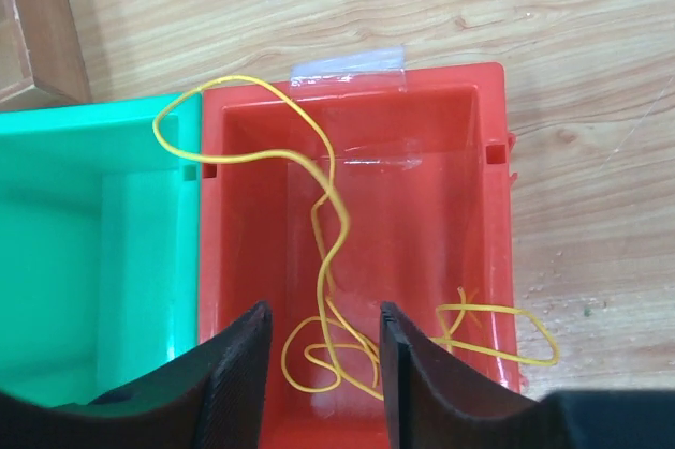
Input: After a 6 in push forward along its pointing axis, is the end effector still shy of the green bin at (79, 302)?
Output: No.
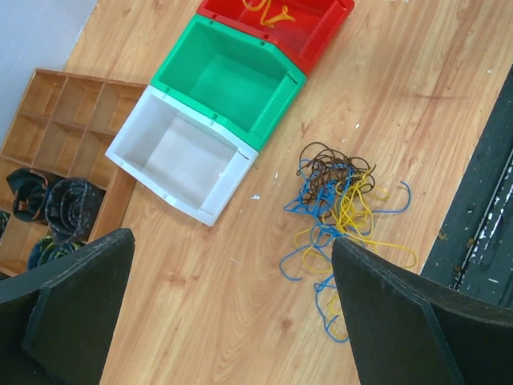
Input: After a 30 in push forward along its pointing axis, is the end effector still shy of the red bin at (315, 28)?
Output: No.
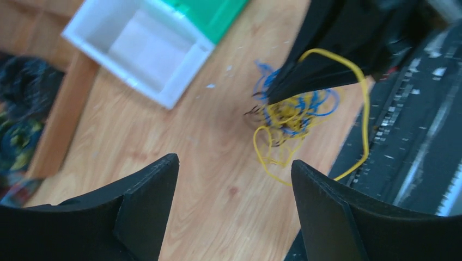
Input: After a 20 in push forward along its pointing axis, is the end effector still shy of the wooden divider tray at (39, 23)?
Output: No.
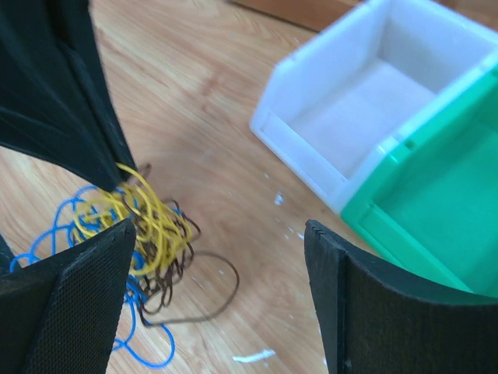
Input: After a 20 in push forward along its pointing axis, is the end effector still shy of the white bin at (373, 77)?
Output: No.
